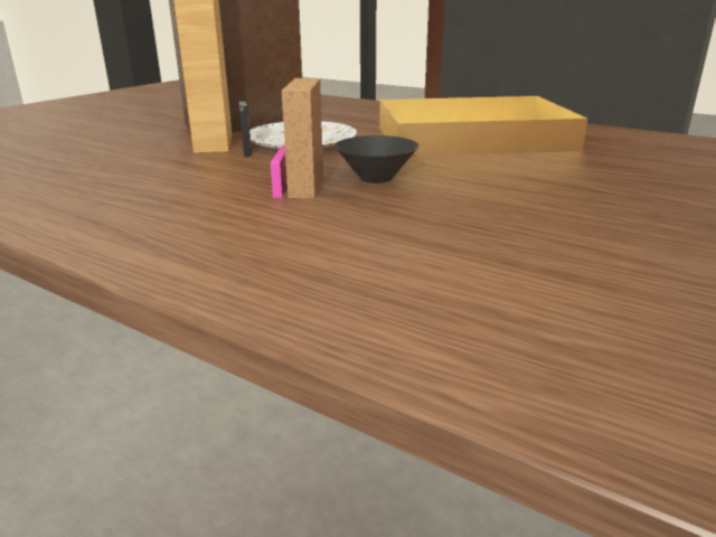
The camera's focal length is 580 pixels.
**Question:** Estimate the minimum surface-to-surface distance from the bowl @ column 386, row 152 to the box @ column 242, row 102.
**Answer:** 14 centimetres

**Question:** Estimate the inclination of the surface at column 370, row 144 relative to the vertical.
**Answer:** 37 deg

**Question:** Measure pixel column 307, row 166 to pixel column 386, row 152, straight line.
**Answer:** 13 centimetres

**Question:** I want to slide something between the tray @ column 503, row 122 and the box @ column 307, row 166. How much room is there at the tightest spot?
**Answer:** 12 centimetres

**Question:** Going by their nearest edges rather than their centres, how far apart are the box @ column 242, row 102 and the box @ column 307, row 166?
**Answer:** 11 centimetres

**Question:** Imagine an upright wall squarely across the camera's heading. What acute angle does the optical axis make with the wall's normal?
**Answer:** 26 deg

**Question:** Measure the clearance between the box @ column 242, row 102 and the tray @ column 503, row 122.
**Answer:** 19 centimetres

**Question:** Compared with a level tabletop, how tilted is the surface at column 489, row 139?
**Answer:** 90 deg

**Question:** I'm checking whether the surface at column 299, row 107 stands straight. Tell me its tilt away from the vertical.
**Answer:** 0 deg

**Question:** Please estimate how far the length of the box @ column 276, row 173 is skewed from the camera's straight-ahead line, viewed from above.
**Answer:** 2 deg

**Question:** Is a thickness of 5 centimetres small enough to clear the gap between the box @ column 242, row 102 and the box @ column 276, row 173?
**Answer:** Yes

